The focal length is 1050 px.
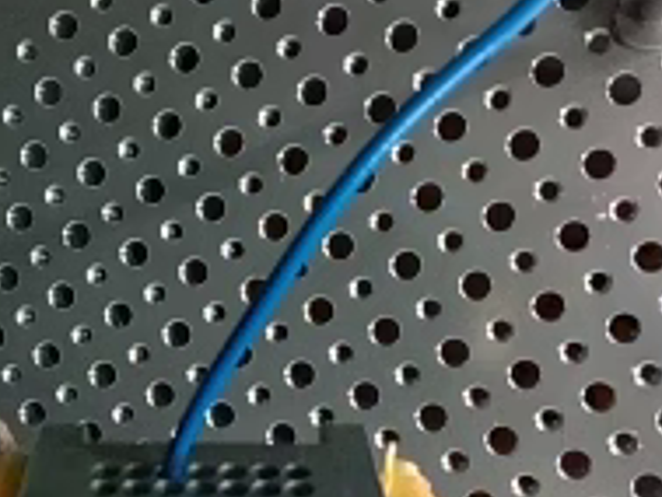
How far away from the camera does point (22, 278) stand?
1.073 feet

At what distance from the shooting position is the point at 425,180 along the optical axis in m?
0.307

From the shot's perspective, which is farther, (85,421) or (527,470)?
(85,421)

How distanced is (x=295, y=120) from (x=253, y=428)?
0.093 metres

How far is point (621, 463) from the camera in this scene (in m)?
0.302

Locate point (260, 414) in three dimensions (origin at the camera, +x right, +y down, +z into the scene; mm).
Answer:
(-21, 50, 317)

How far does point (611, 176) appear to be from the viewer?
29.9 centimetres

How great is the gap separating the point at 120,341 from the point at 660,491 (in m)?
0.162

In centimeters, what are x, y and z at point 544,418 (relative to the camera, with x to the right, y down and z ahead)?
(6.1, 4.9, 31.0)

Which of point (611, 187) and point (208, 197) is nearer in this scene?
point (611, 187)

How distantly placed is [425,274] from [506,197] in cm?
3.0

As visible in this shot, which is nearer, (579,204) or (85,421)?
(579,204)

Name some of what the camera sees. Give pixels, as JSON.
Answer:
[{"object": "blue cable", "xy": [352, 187]}]

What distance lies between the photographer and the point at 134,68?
12.54 inches

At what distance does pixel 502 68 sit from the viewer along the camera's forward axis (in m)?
0.303

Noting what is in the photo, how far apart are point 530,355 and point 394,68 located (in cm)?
8.9

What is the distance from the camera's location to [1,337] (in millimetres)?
335

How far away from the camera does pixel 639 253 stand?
30.2 centimetres
